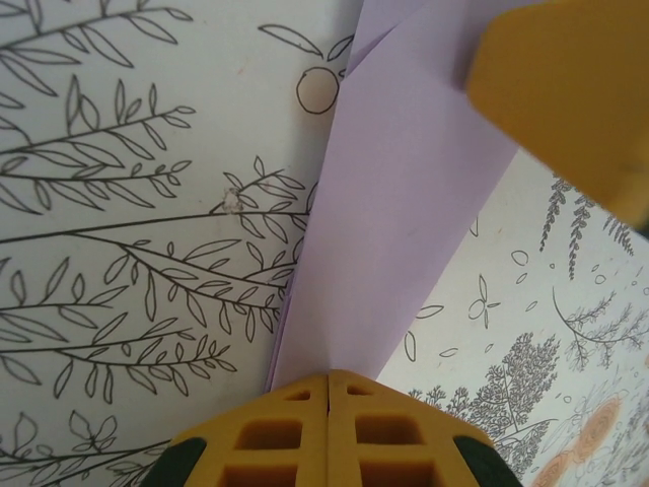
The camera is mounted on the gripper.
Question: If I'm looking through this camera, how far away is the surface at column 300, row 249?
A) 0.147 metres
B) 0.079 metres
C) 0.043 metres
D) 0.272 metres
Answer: B) 0.079 metres

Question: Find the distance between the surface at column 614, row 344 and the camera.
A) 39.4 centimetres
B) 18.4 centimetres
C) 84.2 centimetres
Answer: B) 18.4 centimetres

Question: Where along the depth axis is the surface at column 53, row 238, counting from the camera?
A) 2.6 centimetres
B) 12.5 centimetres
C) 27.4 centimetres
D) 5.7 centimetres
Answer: D) 5.7 centimetres

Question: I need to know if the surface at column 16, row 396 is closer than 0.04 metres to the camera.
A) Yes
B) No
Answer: B) No

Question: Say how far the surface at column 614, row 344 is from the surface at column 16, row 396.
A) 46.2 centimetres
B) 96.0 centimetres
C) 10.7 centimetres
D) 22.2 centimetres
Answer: D) 22.2 centimetres

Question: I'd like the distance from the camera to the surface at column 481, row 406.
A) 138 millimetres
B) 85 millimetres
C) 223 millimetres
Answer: A) 138 millimetres

